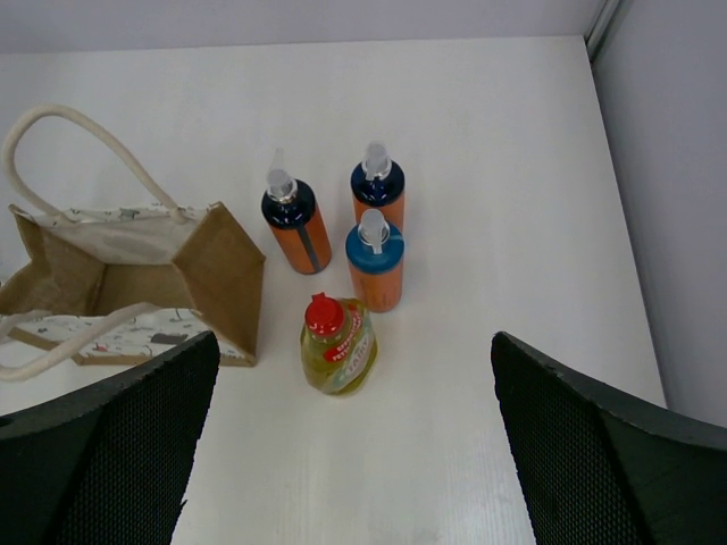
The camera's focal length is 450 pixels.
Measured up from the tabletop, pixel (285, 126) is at 0 cm.
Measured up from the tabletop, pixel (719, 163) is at 13 cm.
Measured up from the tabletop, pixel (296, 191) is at 15 cm.
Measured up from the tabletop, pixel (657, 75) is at 9 cm.
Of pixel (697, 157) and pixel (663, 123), pixel (697, 157) is higher.
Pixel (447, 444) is 0 cm above the tabletop.
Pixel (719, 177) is 12 cm above the tabletop.
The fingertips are 37 cm off the tabletop.
